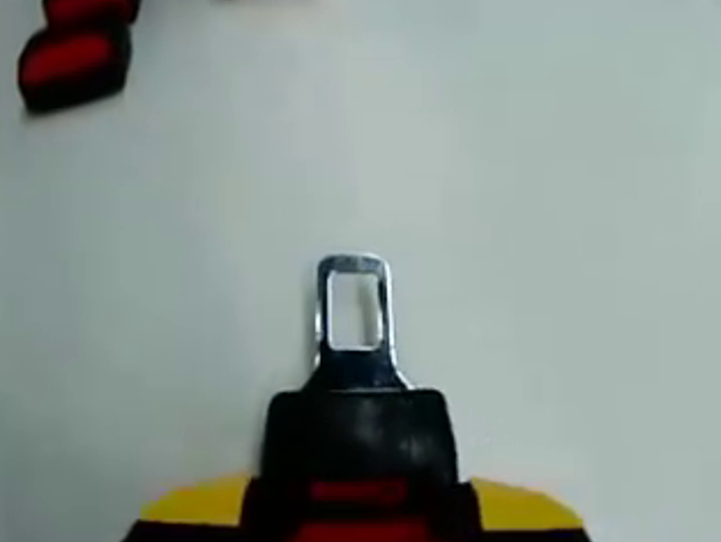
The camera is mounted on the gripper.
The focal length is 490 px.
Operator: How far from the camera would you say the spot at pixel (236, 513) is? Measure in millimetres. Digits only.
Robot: 85
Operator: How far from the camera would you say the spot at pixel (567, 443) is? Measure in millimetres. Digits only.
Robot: 137
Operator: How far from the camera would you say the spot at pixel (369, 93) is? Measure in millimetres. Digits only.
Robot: 191
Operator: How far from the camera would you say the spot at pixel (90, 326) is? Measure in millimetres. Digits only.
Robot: 142
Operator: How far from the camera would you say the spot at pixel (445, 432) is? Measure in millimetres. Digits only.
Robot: 121
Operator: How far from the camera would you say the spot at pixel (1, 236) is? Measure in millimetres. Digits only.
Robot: 153
